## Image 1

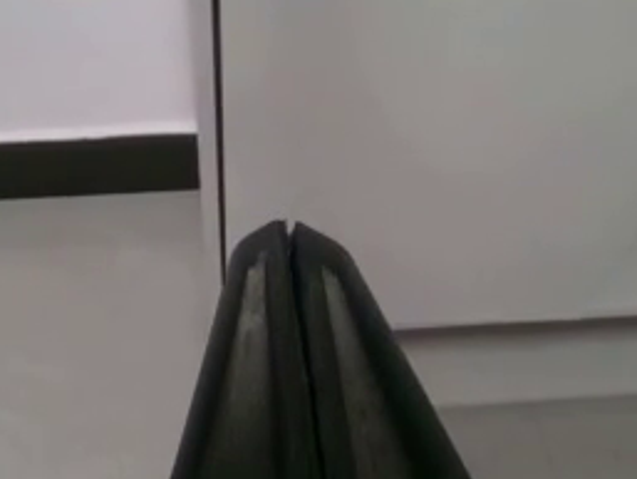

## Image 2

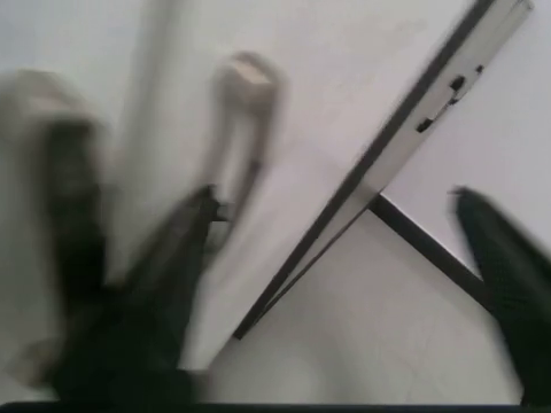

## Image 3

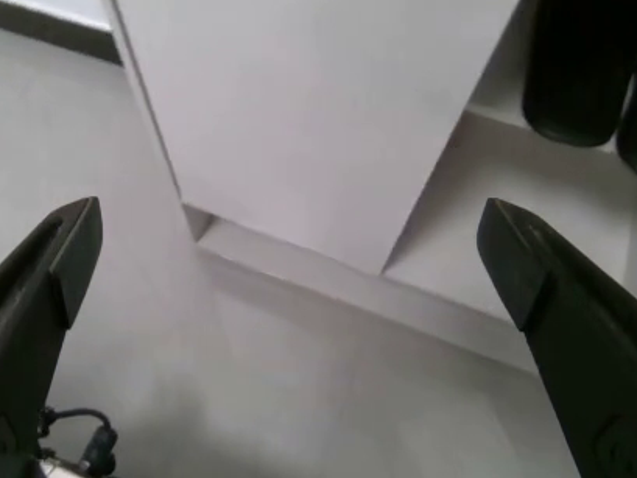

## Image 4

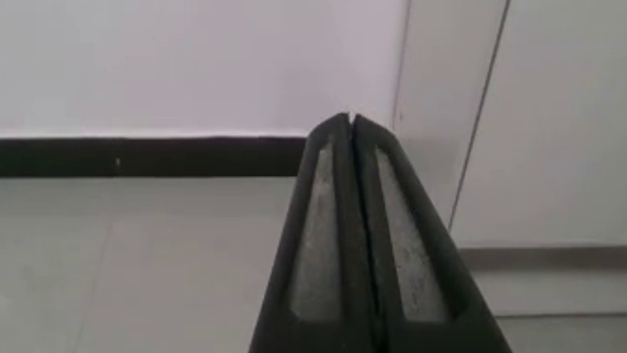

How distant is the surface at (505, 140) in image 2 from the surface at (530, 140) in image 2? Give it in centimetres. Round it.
7
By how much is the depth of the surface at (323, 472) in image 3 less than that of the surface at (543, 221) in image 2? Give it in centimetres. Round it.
50
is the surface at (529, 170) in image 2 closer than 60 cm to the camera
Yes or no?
No
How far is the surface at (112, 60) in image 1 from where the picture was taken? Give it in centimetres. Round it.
64
